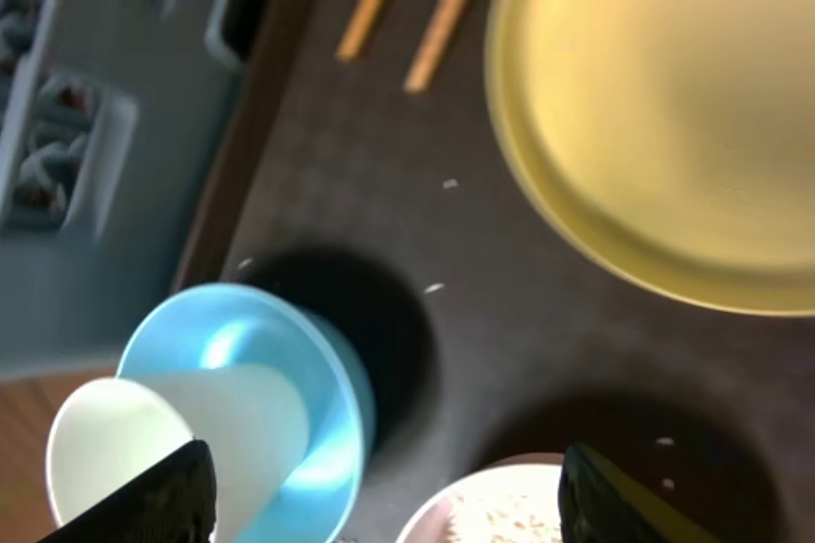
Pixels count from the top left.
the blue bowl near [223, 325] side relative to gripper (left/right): Left.
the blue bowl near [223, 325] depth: 0.25m.
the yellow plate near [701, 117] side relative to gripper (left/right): Right.
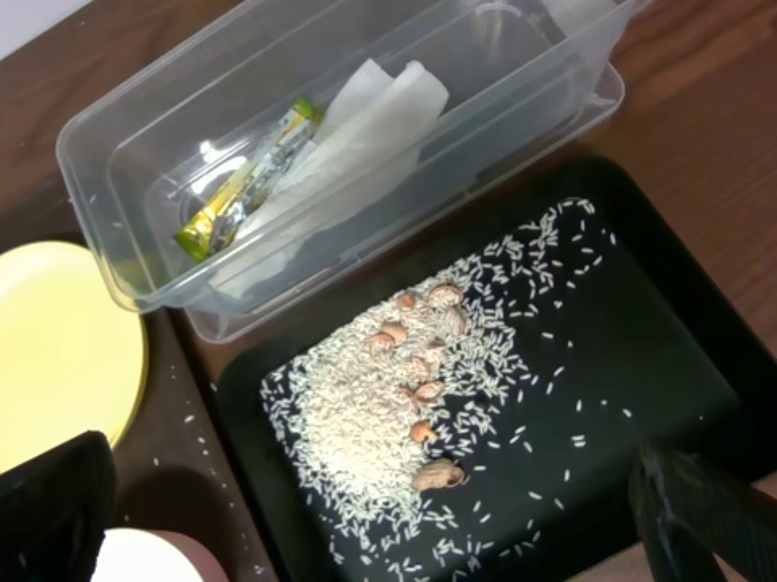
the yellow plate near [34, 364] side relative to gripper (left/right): Left.
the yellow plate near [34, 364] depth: 0.39m.
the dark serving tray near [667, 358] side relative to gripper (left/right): Right.
